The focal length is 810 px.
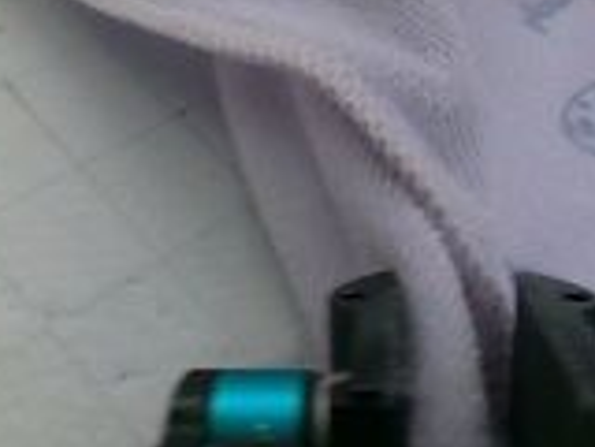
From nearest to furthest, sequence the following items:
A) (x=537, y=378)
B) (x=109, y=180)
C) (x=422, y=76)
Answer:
(x=537, y=378), (x=422, y=76), (x=109, y=180)

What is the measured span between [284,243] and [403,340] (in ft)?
0.118

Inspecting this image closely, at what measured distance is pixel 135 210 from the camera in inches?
5.31

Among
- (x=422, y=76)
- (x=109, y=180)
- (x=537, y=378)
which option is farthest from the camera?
(x=109, y=180)

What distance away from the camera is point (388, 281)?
0.094 metres

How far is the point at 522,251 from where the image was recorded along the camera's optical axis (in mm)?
118

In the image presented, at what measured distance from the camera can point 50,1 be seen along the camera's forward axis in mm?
165

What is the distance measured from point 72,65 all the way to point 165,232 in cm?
4.2

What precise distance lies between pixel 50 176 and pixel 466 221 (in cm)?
7.3

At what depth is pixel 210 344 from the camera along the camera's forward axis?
120mm

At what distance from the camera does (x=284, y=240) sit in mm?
117

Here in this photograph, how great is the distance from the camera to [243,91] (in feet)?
0.409

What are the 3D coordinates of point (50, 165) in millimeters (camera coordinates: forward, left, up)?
(140, 40, 9)

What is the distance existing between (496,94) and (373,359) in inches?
3.21

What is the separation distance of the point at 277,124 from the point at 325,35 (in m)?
0.015

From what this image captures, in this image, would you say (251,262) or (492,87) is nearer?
(251,262)

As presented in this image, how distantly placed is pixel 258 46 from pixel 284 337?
40 millimetres

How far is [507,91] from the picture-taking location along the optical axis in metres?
0.148

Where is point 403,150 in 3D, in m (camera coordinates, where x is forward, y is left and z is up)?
(0.100, -0.013, 0.009)

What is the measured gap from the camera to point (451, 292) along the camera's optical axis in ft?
0.309

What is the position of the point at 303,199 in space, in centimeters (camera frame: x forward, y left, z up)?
(11.2, -0.1, 0.3)

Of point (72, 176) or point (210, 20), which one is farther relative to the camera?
point (72, 176)

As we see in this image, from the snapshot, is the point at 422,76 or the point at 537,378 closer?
the point at 537,378
